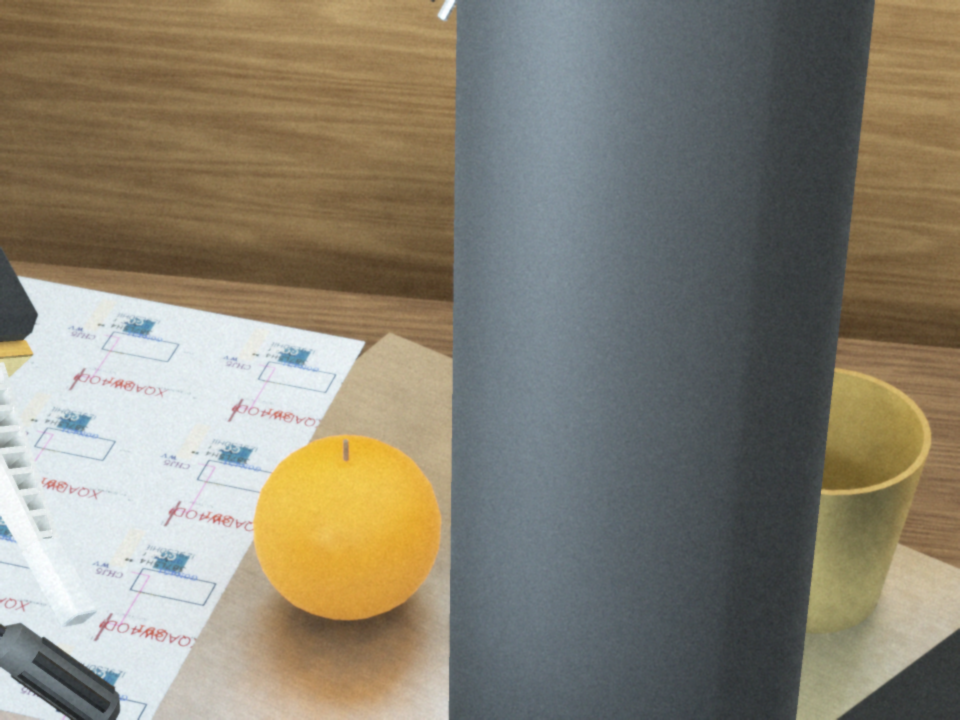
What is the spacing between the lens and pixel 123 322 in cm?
146.1

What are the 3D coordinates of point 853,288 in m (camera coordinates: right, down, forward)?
(0.209, -0.040, 1.641)

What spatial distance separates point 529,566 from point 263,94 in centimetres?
103.1

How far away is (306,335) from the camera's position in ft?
4.773

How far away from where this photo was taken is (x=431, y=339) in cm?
145.8

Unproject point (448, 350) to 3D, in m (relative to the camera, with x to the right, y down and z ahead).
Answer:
(-0.016, -0.005, 1.451)

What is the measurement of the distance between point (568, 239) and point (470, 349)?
50 mm

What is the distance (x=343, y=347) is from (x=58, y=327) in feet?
0.469

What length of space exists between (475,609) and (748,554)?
64 millimetres

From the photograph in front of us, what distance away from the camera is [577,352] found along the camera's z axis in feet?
1.887

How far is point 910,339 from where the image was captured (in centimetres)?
165.6

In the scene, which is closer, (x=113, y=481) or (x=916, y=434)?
(x=916, y=434)

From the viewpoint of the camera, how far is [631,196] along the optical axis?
0.551 meters

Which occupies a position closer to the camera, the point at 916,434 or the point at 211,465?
the point at 916,434

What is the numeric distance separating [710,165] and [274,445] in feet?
2.793

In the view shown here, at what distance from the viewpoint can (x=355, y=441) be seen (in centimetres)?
126.8

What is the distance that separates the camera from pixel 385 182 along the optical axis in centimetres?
164.3

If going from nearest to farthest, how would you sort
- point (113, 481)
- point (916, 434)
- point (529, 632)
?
point (529, 632), point (916, 434), point (113, 481)

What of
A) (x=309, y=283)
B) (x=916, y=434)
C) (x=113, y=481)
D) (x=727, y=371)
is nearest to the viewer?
(x=727, y=371)

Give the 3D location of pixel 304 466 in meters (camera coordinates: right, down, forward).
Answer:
(-0.075, 0.046, 1.254)

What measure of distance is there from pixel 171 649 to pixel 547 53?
2.505ft

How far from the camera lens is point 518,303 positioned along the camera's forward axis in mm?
578
